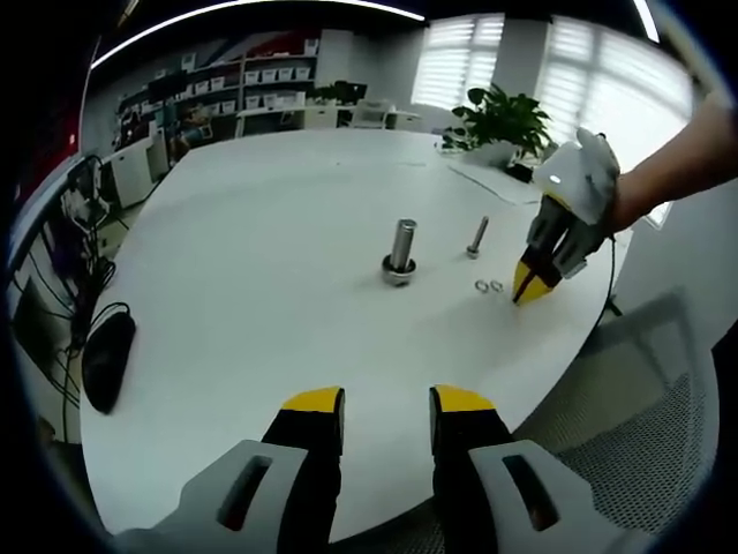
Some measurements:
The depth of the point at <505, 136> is 75.3 cm.
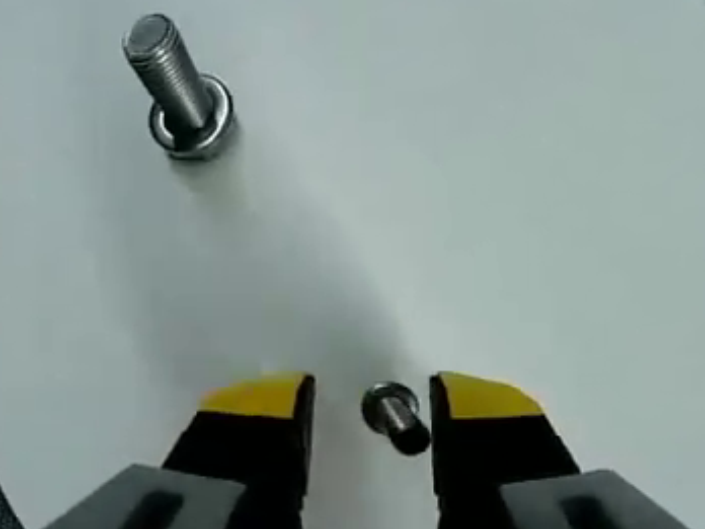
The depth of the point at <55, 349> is 15.9 cm.
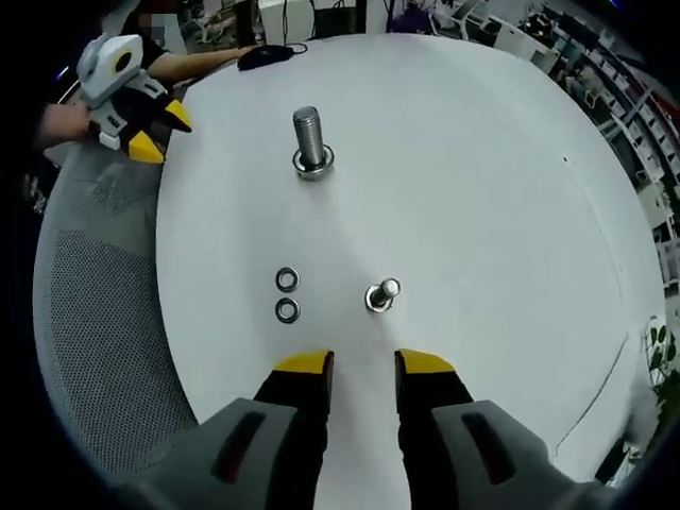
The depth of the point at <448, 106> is 24.3 cm.
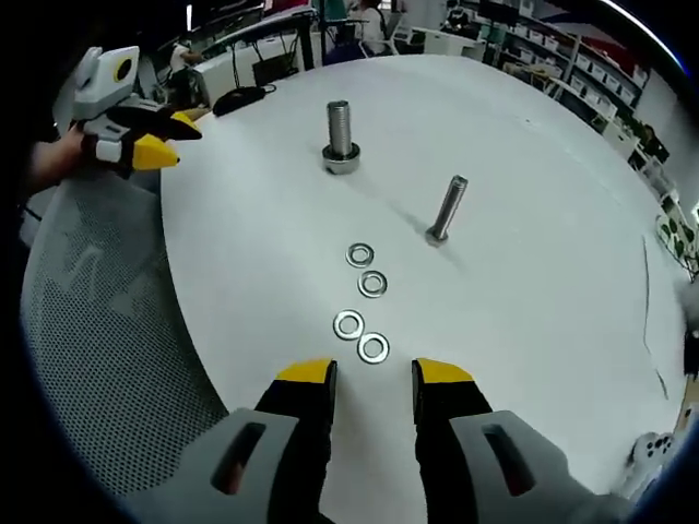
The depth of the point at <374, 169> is 21.1 cm.
